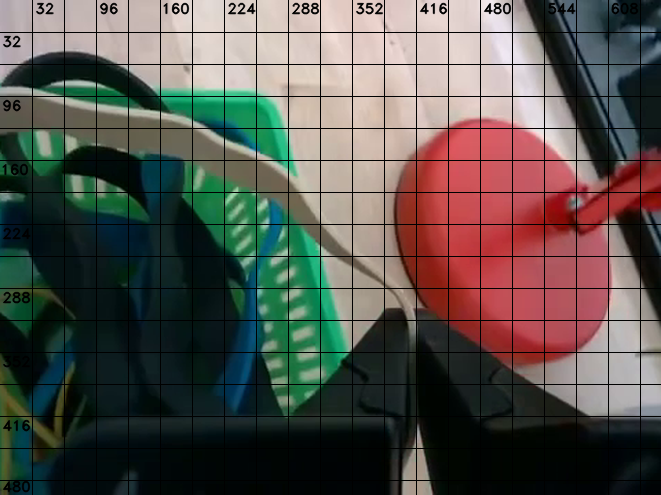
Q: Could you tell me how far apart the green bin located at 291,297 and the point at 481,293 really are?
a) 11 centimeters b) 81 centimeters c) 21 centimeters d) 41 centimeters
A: a
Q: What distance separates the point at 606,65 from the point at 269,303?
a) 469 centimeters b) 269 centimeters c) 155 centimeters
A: b
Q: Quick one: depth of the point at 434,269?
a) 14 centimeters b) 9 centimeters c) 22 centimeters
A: c
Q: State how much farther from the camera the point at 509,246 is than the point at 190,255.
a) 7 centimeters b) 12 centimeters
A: a
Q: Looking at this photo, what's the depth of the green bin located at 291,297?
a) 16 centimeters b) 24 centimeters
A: a
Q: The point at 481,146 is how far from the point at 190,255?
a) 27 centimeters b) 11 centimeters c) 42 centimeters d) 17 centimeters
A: d
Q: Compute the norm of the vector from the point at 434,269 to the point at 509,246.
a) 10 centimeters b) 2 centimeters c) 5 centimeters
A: c
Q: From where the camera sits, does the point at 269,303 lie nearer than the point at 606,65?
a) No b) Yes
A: b
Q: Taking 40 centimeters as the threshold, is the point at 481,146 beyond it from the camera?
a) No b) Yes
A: a
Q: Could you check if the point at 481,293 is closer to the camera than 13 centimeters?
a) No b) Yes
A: a
